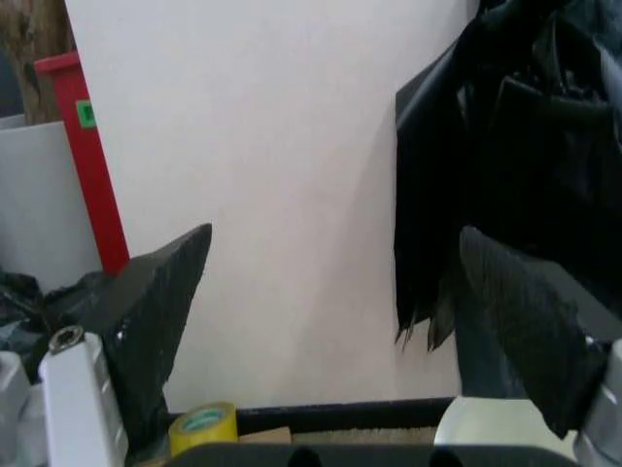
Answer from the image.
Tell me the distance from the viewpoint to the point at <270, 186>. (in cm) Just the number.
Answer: 51.4
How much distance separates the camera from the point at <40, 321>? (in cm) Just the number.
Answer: 41.0
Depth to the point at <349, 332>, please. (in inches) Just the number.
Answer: 23.3
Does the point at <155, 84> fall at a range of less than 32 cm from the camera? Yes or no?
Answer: No
